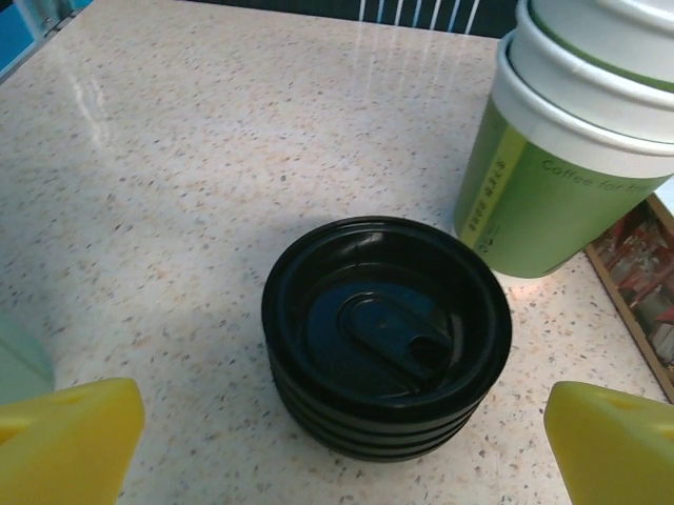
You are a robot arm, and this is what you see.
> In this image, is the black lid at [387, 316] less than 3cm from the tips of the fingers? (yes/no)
No
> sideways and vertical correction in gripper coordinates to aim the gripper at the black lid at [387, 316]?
Right by 1.7cm; down by 2.4cm
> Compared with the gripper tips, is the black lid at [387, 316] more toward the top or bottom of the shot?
Top
